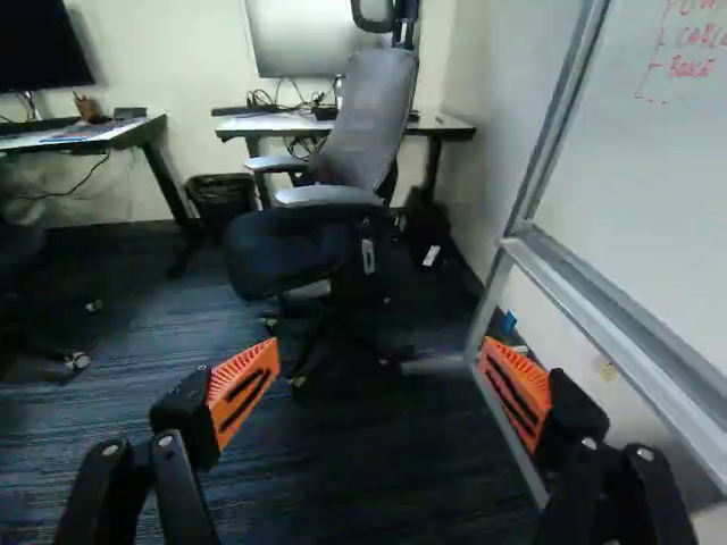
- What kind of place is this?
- An office with dark carpet
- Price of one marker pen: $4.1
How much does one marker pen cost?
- One marker pen costs $4.1.
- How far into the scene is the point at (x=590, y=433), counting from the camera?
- 10.8 centimeters.
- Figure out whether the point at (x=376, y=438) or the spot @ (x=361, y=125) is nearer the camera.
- The spot @ (x=361, y=125).
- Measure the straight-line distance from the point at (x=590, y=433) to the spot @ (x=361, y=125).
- 87.5 centimeters.
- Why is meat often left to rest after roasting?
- Resting lets the juices settle back through the meat, so less is lost when it is cut.
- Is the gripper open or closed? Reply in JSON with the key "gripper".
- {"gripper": "open"}
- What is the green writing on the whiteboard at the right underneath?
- The writing on the whiteboard is red, not green.
